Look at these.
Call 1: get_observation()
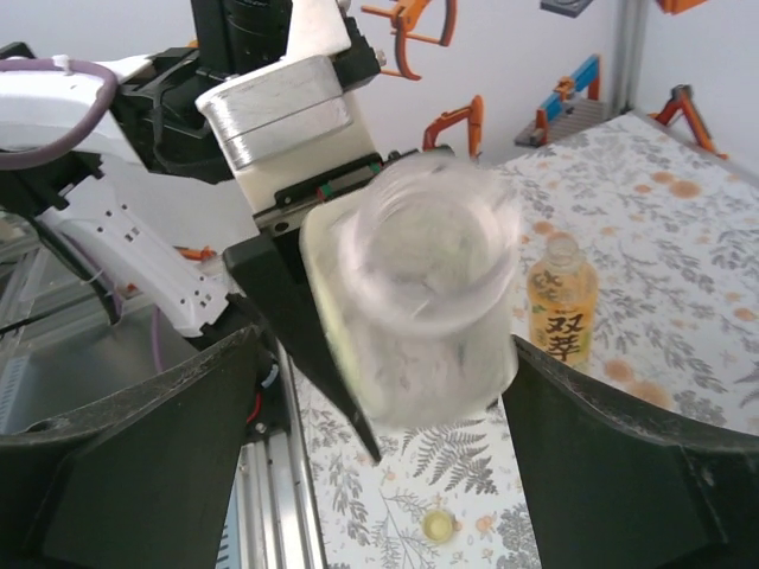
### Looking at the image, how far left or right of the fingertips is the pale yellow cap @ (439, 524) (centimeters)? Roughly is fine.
right 6 cm

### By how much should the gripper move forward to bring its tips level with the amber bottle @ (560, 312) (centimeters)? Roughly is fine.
17 cm

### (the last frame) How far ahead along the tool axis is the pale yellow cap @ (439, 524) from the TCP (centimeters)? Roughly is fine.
4 cm

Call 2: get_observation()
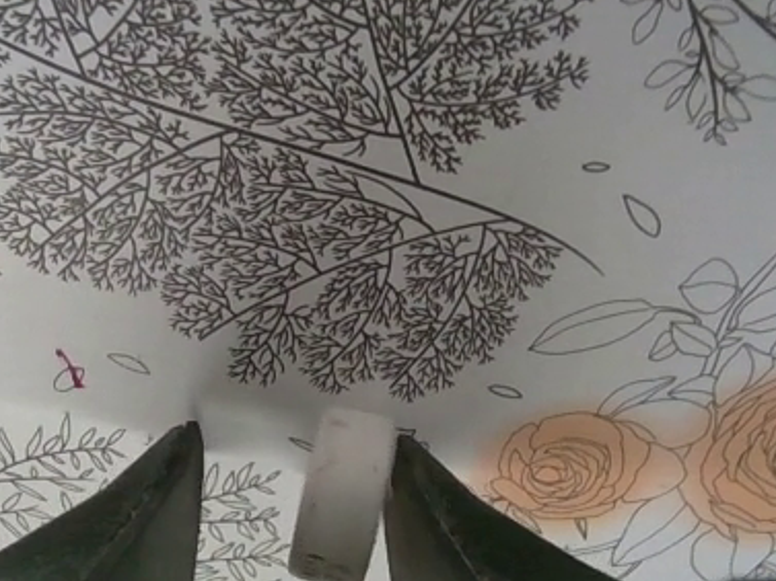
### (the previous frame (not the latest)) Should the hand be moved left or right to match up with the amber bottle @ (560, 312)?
right

